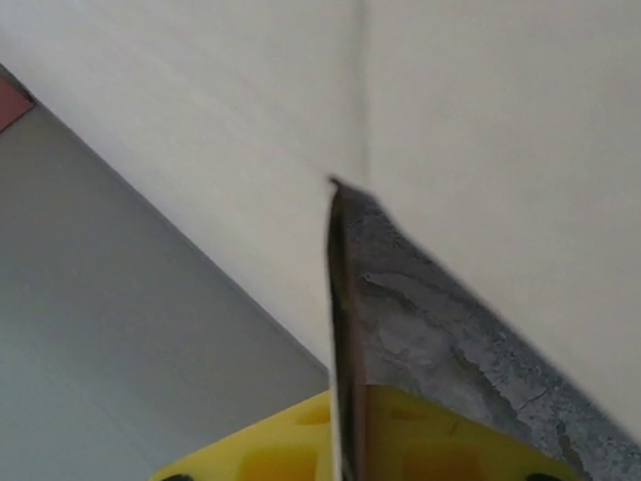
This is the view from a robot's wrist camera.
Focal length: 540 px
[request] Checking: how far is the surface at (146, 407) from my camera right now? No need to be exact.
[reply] 21 cm
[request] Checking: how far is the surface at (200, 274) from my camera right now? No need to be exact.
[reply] 21 cm
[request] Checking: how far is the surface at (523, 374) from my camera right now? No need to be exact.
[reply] 18 cm
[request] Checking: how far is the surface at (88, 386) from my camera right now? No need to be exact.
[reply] 22 cm
